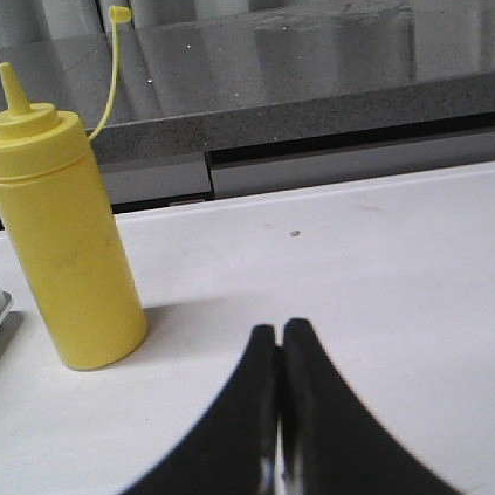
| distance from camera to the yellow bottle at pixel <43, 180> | 32.5 centimeters |
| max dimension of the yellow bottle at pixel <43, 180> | 20.0 centimeters |
